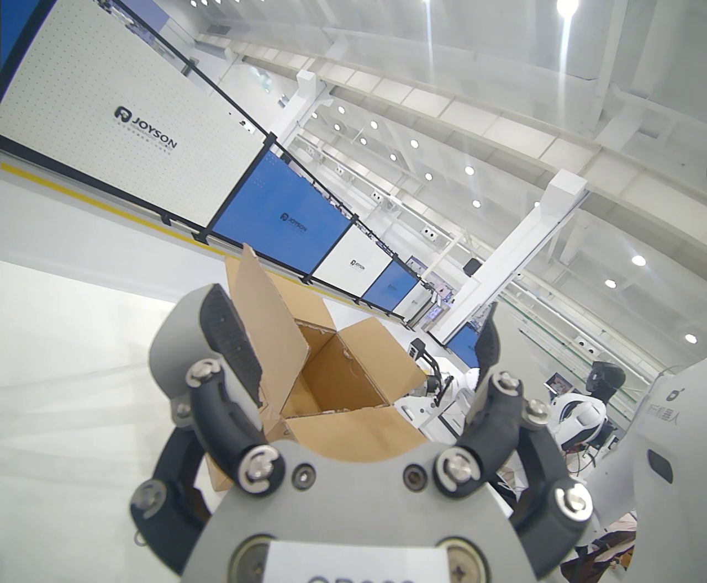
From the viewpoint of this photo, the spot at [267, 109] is 24.8 feet away.
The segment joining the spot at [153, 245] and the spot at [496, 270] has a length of 27.2 feet.
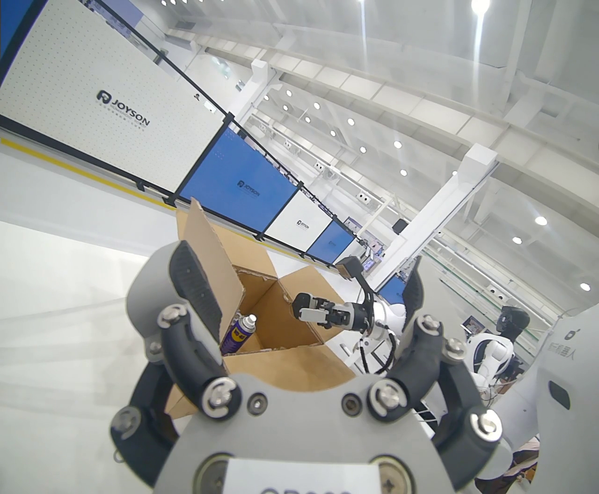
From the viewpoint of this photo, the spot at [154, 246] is 5.7 feet away.
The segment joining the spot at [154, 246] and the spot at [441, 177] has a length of 31.2 feet.
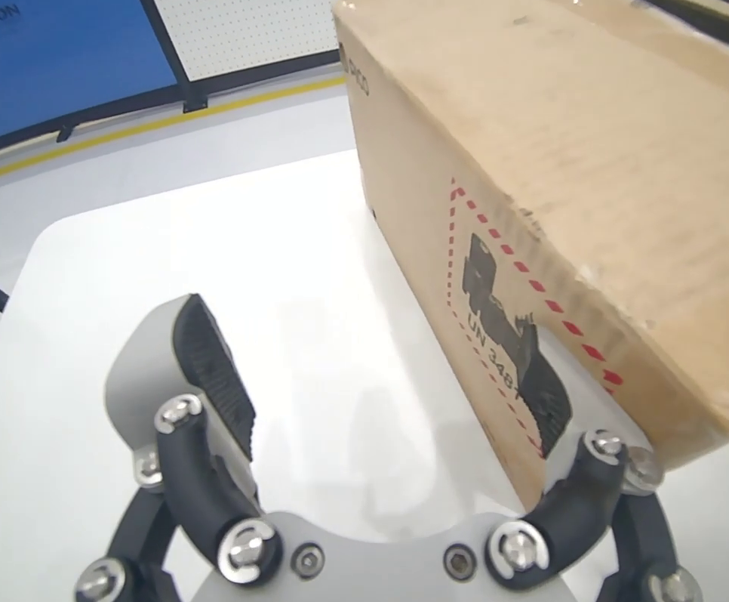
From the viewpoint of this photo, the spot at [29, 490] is 0.8 feet away.
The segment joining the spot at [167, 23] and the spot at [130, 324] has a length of 7.0 feet.
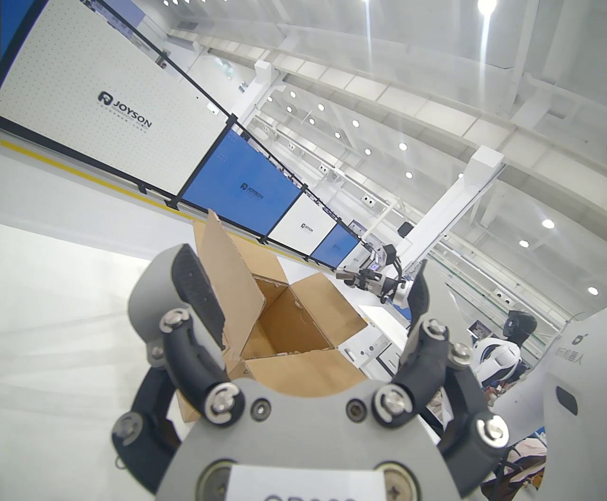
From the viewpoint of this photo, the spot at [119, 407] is 1.0 feet away.
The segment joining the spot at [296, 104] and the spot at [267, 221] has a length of 25.7 feet.
